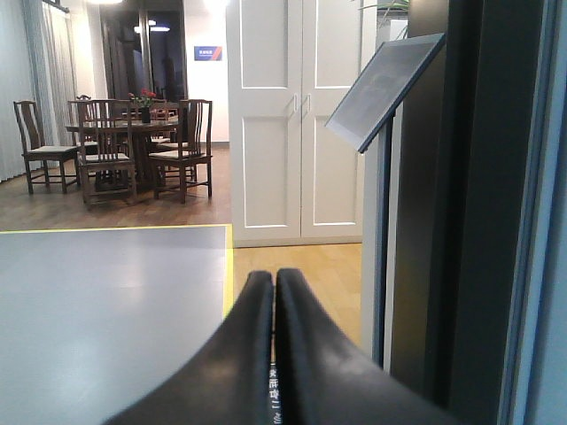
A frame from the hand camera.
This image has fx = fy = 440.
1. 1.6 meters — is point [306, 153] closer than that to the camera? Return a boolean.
false
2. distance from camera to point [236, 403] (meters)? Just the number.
0.06
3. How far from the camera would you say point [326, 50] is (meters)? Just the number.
2.42
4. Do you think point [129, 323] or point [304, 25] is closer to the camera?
point [129, 323]
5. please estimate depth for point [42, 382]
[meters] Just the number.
1.58
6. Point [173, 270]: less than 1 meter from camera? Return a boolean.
false
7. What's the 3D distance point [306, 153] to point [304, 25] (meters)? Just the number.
0.70
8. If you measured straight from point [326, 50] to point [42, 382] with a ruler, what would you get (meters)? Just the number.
2.04
